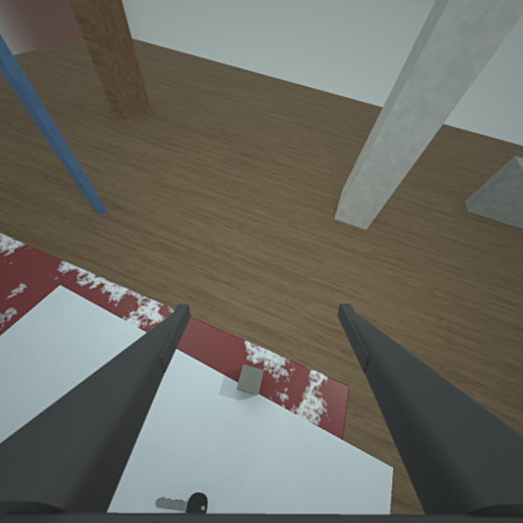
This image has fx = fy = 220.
### The block: still ahead of the fingertips after they advance 2in in the direction they face? Reply YES or NO.
YES.

### Along the line the hand is pointing, how far ahead of the fingertips does the key lie?
Approx. 0.4in.

### For the fingertips to meet the point at (20, 410), what sideways, vertical and forward/back shift is required?
It's 11.5in left, 8.0in down and 2.8in forward.

